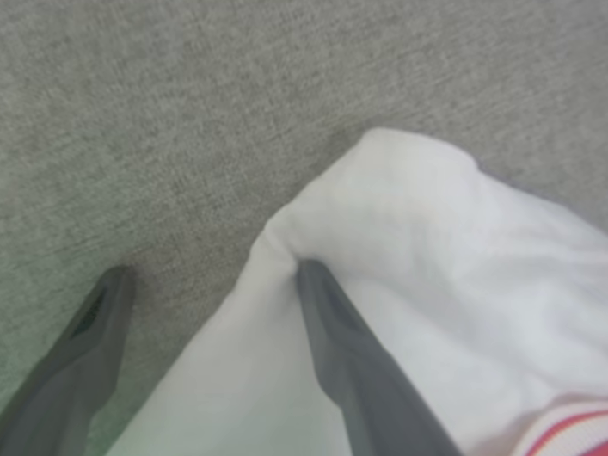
- what depth is the spot at pixel (x=112, y=187) at
- 9.1 centimetres
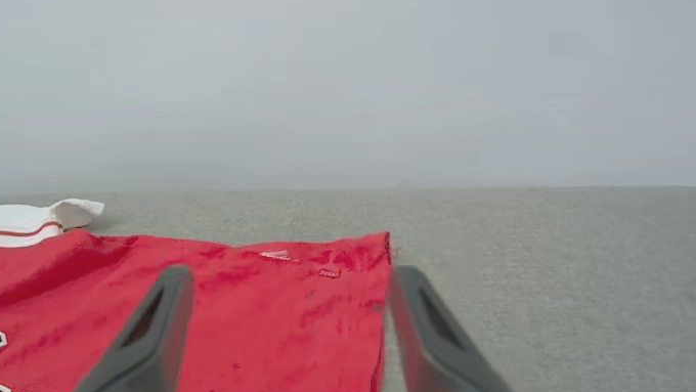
- what depth is the spot at pixel (x=454, y=248) at
- 34.4 centimetres
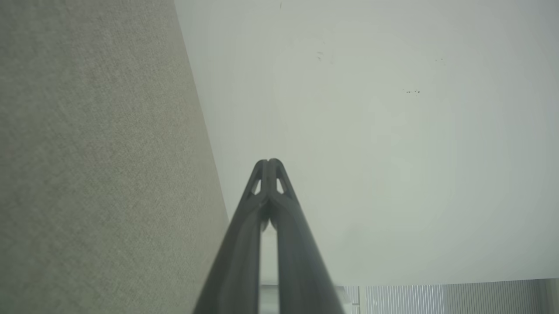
- what depth is the spot at pixel (x=475, y=184) at
- 75.6 centimetres
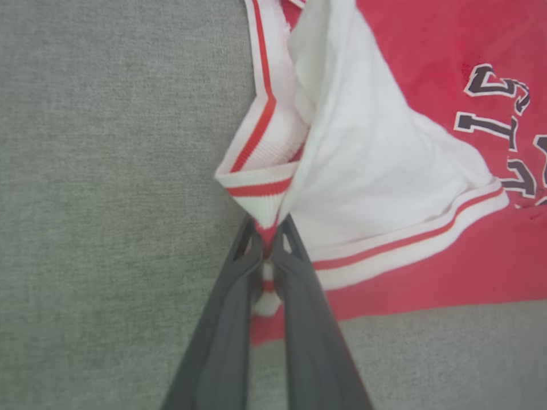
- what depth is the spot at pixel (x=367, y=338) at
- 14.8 centimetres
